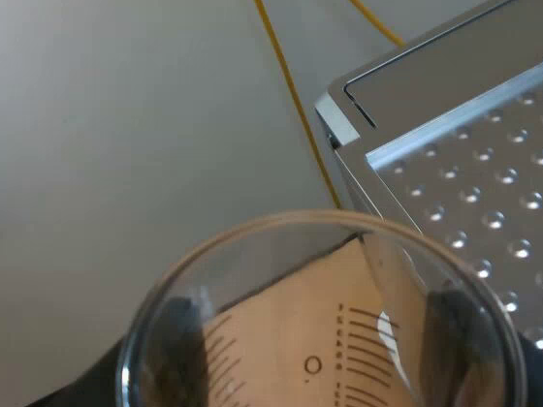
What's the distance from my viewpoint to point (209,114)?

About 105.3 cm

How far does the camera sit from point (13,126)?

About 96.9 cm

camera to point (327,196) distance pls

About 126.6 cm

How far from the camera would you say point (305,149) is?

About 117.0 cm

